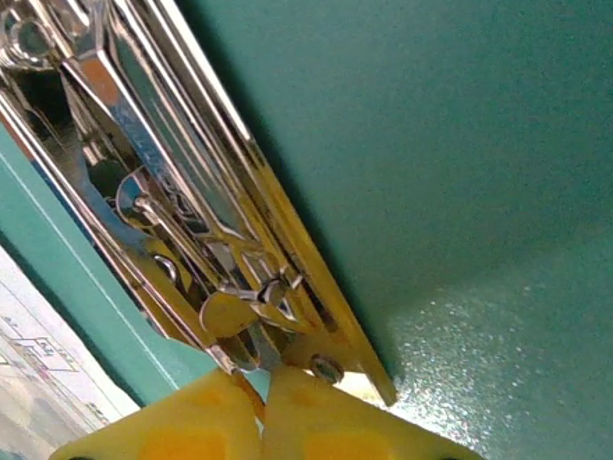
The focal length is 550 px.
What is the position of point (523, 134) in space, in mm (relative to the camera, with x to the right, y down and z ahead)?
(20, -9, 53)

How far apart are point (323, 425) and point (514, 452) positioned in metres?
0.031

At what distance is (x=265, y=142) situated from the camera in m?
0.067

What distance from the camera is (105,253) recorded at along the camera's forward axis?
0.293ft

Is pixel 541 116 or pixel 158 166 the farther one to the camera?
pixel 158 166

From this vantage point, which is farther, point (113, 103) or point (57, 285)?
point (57, 285)

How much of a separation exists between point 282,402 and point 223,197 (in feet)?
0.100

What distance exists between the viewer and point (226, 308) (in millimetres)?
86

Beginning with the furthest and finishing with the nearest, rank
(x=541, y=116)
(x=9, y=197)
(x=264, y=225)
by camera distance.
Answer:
(x=9, y=197)
(x=264, y=225)
(x=541, y=116)

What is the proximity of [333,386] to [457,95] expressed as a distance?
1.96 inches

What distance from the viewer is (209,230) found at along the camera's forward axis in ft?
0.259

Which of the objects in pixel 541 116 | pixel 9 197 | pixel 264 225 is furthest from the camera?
pixel 9 197

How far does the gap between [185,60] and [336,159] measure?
2.1 centimetres

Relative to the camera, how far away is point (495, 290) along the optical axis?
0.066 m

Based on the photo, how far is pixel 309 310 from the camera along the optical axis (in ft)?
0.265

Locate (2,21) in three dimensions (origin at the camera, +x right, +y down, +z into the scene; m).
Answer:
(-0.042, -0.028, 0.070)

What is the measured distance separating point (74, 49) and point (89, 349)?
0.289 feet

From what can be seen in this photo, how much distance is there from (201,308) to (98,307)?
0.134ft

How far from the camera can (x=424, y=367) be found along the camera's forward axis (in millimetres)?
81

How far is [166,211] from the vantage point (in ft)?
0.261

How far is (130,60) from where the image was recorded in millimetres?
66

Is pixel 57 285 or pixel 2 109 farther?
pixel 57 285

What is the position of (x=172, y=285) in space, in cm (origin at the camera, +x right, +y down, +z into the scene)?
(-2.2, 0.9, 8.8)
